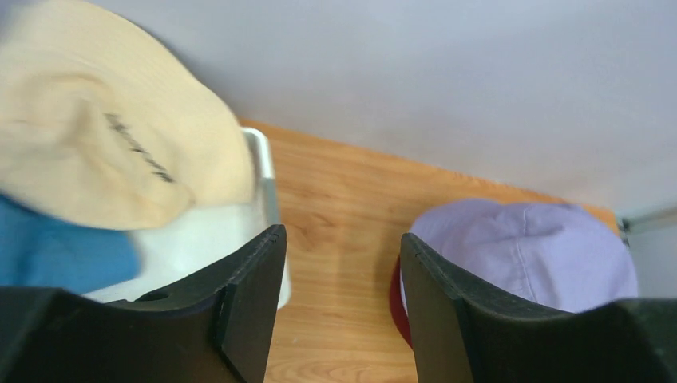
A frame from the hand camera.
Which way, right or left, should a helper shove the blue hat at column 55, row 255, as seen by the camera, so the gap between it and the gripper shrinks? Right.
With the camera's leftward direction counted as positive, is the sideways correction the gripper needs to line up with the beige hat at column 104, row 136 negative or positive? Positive.
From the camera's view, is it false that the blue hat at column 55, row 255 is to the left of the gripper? No.
